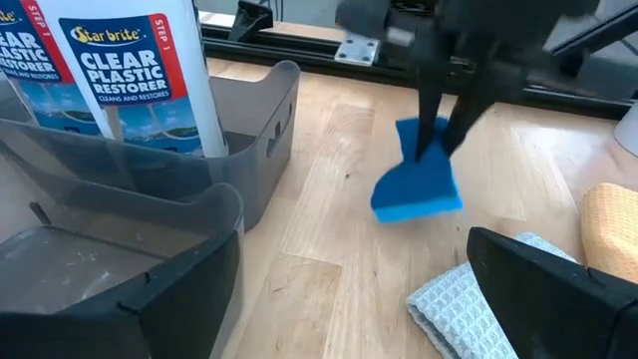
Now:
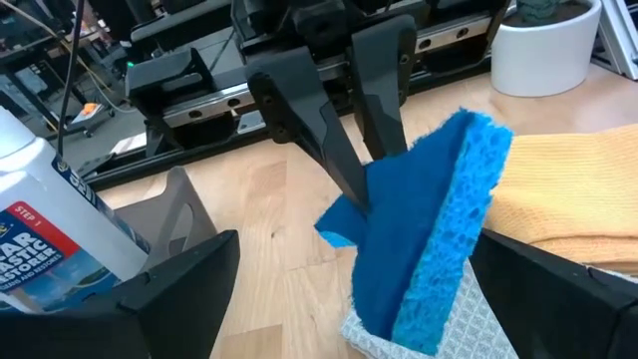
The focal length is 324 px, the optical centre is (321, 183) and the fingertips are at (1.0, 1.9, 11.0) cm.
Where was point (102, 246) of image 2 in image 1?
[199, 106]
